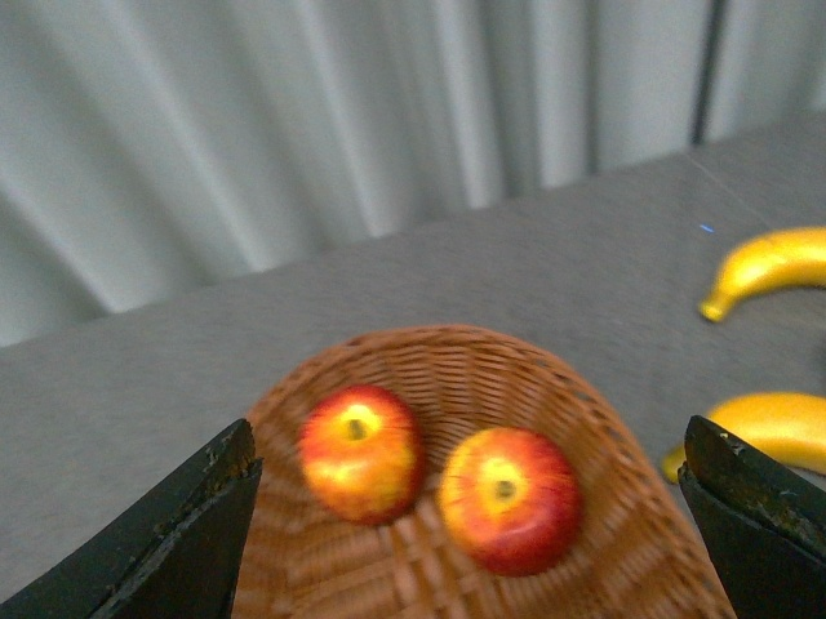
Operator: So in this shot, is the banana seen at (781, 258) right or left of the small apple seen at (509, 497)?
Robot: right
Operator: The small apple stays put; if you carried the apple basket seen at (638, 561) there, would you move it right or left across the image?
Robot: left
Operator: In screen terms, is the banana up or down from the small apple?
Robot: up
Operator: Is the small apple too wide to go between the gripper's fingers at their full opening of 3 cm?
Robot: yes
